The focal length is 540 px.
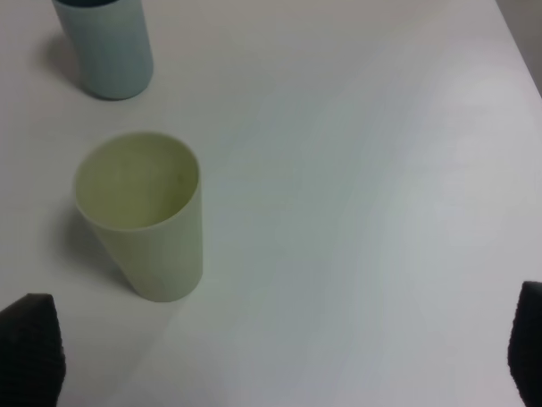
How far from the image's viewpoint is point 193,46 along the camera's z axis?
0.567 m

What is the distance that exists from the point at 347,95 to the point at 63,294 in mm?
315

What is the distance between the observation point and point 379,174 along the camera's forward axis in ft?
1.574

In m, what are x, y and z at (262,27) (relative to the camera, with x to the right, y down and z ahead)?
(-0.010, -0.190, 0.590)

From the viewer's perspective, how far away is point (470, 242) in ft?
1.452

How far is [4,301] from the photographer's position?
0.396 metres

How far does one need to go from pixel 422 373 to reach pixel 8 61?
0.474 meters

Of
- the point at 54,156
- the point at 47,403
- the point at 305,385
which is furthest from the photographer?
the point at 54,156

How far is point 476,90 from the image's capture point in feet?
1.801

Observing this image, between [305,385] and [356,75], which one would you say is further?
[356,75]

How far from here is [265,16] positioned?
603 millimetres

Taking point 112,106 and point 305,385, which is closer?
point 305,385

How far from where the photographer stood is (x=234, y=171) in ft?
1.558

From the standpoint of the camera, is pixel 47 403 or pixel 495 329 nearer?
pixel 47 403

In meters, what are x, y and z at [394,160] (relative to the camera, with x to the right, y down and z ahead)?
(0.111, -0.039, 0.490)

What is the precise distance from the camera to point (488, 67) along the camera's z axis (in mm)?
570

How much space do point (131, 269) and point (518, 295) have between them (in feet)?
0.943

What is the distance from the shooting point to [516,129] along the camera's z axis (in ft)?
1.706

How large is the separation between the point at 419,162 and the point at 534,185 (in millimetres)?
101

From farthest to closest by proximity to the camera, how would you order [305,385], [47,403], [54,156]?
[54,156] → [305,385] → [47,403]

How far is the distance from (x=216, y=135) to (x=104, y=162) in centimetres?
17.4

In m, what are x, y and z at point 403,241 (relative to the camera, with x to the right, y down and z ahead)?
(0.107, 0.030, 0.441)

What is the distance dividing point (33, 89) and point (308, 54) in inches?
10.70
